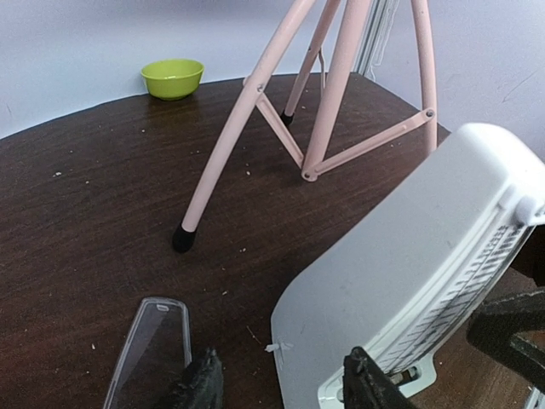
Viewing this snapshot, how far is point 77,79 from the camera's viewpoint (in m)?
0.380

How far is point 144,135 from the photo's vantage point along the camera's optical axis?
0.368m

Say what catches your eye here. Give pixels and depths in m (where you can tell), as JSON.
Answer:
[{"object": "smooth plastic metronome", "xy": [400, 282], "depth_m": 0.089}, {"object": "clear cover", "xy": [152, 353]}]

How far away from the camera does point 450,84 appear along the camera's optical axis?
58.1cm

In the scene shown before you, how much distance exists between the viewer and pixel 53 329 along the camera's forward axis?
174 mm

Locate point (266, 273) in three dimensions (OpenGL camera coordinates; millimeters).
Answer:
(-11, -55, -253)

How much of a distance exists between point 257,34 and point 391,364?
0.623 metres

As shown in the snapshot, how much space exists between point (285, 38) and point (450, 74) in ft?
2.055

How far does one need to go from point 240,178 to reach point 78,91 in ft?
1.199

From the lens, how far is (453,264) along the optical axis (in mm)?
73

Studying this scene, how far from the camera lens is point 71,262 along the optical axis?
22.0 cm

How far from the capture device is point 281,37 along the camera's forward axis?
0.552 ft

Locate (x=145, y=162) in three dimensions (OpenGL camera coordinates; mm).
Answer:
(-169, 64, -330)

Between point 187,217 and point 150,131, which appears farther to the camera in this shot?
point 150,131

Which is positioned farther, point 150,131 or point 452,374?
point 150,131

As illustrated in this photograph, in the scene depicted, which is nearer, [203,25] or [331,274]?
[331,274]

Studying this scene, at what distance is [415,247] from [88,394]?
0.231m

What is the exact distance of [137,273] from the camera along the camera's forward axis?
229mm
